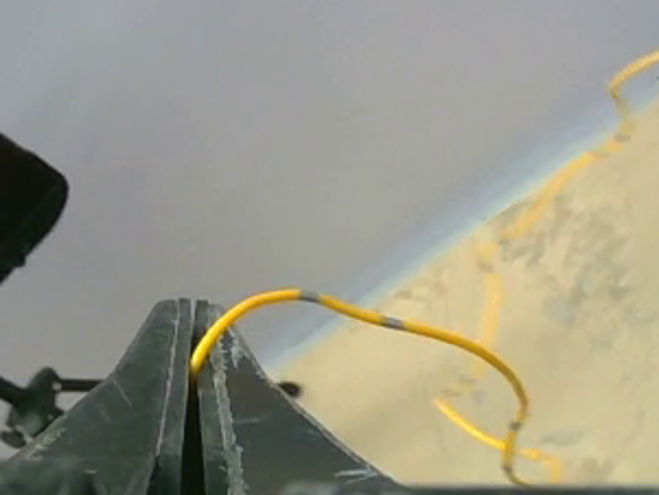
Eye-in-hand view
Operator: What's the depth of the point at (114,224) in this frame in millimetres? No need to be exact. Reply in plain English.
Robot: The z-distance from the camera to the point at (114,224) is 889 mm.
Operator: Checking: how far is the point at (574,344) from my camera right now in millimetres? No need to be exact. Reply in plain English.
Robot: The point at (574,344) sits 803 mm from the camera.
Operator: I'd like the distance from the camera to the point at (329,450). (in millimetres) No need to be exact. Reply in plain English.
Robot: The camera is separated from the point at (329,450) by 86 mm.
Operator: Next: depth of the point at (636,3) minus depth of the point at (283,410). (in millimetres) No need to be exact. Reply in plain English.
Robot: The depth gap between the point at (283,410) and the farther point at (636,3) is 767 mm.
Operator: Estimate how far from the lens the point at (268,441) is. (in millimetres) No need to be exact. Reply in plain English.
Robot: Seen from the camera, the point at (268,441) lies at a depth of 85 mm.
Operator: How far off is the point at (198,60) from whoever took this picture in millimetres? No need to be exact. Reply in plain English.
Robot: The camera is separated from the point at (198,60) by 797 mm.
